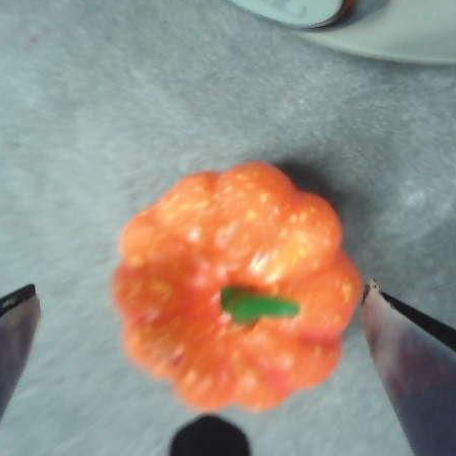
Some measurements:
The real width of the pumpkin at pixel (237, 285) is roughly 8 cm.
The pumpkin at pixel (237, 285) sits 14 cm from the camera.
